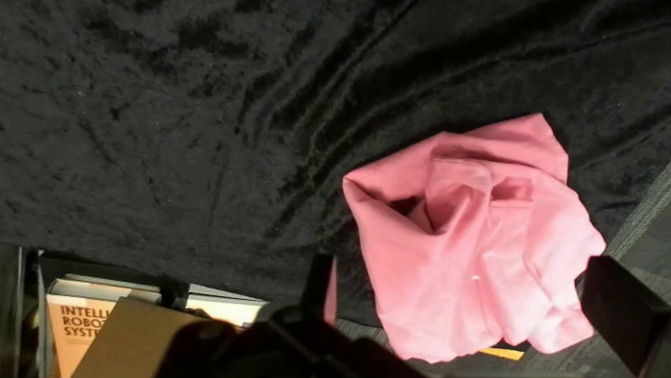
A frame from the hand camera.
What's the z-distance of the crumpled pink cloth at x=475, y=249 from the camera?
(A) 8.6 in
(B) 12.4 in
(B)
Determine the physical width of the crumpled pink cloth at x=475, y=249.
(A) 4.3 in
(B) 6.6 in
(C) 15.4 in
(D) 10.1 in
(B)
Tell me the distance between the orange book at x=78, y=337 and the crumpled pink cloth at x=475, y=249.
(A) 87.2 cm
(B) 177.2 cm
(A)
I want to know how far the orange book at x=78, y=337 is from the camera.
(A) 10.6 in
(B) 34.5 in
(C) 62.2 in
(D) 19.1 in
(B)
